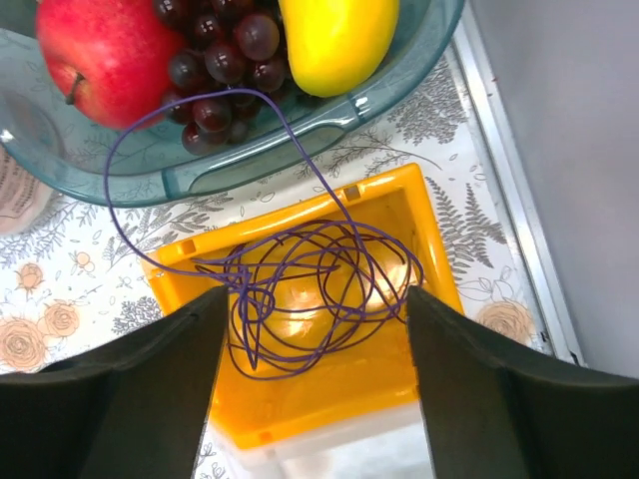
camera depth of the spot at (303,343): 284 mm
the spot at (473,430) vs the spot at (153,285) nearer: the spot at (473,430)
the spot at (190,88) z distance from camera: 202 mm
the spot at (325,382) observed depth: 240 mm
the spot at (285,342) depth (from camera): 283 mm
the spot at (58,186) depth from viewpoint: 197 mm
